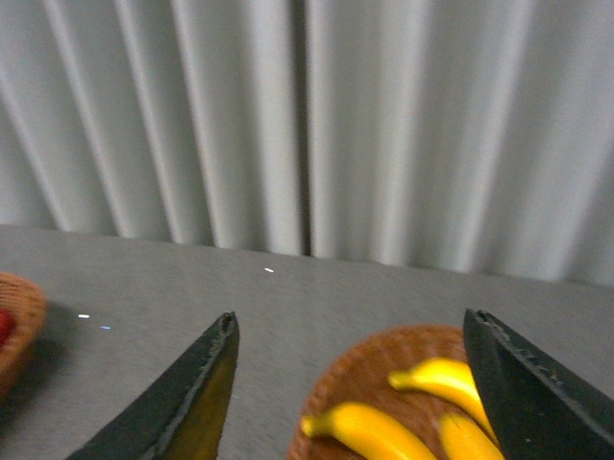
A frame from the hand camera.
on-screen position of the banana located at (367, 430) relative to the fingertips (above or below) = below
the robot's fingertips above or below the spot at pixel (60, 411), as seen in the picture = above
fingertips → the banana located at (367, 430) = 27 cm
